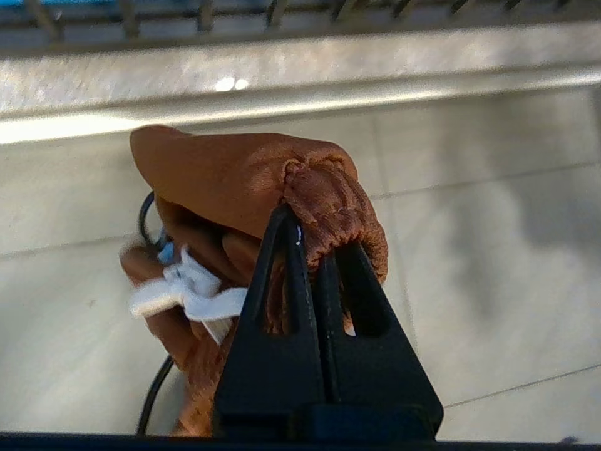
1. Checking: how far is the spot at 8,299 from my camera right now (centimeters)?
I'd say 93.4 cm.
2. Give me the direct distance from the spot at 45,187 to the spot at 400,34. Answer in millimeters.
approx 916 mm
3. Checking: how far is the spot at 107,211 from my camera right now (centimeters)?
The depth is 100.1 cm.
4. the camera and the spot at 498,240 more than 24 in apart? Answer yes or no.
Yes
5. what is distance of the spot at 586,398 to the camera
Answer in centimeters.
Maybe 130.1 cm.
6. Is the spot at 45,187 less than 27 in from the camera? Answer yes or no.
No
